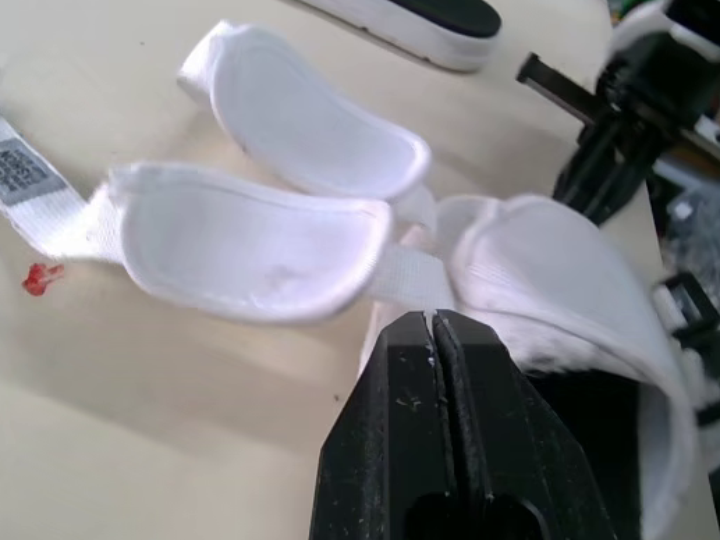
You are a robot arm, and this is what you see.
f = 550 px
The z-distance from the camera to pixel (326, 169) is 7.0 inches.
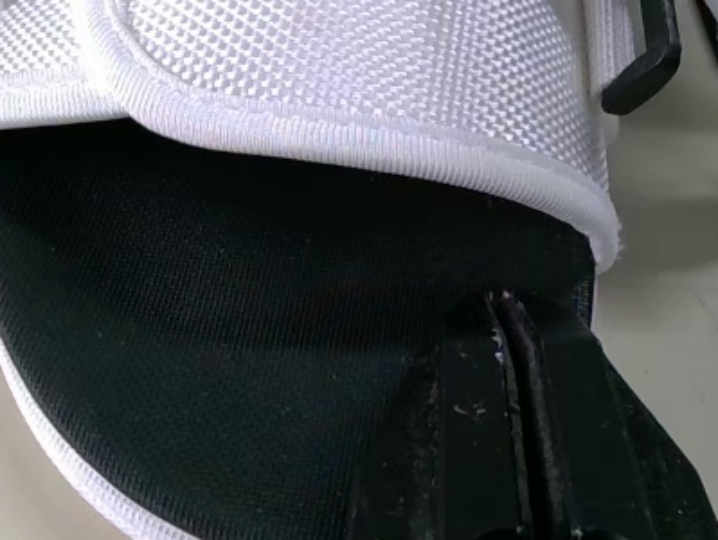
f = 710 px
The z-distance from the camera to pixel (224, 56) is 3.6 inches.
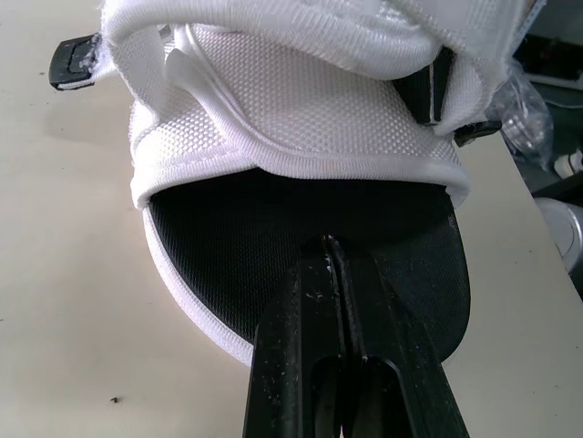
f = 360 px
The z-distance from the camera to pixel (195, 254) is 3.9 inches.
